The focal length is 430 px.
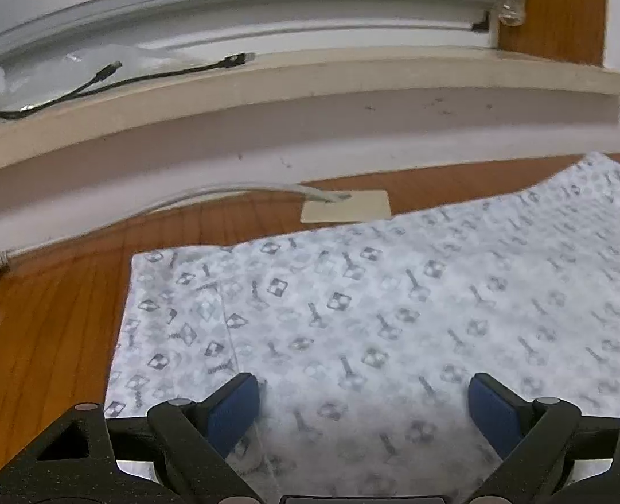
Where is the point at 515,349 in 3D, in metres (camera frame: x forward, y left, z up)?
(0.178, -0.094, -0.045)

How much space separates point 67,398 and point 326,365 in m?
0.132

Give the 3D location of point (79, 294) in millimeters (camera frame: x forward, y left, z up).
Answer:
(261, 157, -26)

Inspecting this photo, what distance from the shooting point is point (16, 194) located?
0.315 meters

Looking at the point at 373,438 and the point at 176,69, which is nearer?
the point at 373,438

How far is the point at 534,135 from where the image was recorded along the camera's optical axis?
1.342 feet

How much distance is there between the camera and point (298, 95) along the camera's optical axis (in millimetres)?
303

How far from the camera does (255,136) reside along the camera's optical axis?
0.354 m

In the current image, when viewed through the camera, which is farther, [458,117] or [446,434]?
[458,117]

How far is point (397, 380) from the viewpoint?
17.3cm

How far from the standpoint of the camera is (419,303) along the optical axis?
0.214 metres

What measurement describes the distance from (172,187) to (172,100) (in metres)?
0.088

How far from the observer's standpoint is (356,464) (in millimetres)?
141

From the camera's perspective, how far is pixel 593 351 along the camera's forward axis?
0.169m

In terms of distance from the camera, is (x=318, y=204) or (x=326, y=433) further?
(x=318, y=204)

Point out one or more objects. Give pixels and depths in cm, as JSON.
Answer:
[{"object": "wooden table", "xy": [28, 343], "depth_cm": 22.2}, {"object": "beige plate", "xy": [347, 206], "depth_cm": 33.3}, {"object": "white patterned garment", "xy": [470, 298], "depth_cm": 21.3}]

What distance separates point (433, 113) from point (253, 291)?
0.829 feet

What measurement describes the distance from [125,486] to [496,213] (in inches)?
11.10
